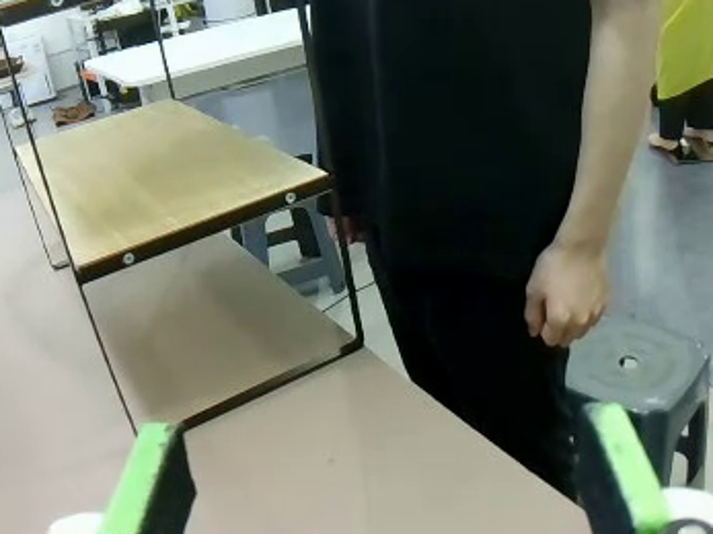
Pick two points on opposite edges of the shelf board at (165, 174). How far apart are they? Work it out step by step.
Physical size ~ 19.1 cm
Edge pixels: (58, 212), (262, 141)
Apparent size = sqrt((262 - 58)**2 + (212 - 141)**2) = 216 px
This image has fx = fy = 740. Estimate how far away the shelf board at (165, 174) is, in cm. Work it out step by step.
Distance = focal length * physical size / apparent size = 740 * 19.1 / 216 = 65.4 cm
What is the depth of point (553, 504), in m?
0.436
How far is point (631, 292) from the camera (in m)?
2.022
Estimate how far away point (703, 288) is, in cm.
197.1
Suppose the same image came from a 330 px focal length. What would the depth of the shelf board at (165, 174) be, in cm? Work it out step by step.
Distance = focal length * physical size / apparent size = 330 * 19.1 / 216 = 29.2 cm
